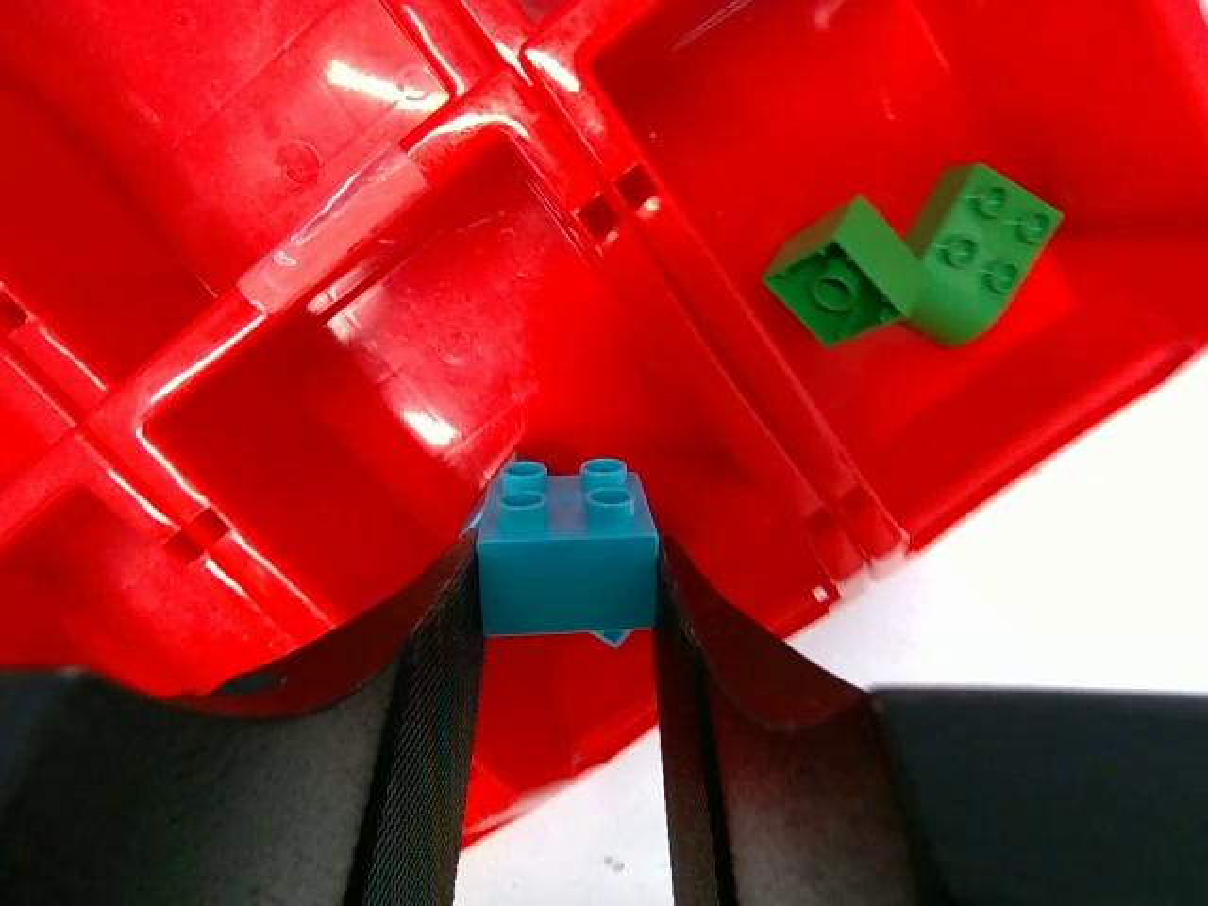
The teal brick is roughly 3.1 cm across.
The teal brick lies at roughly 12.4 cm from the camera.
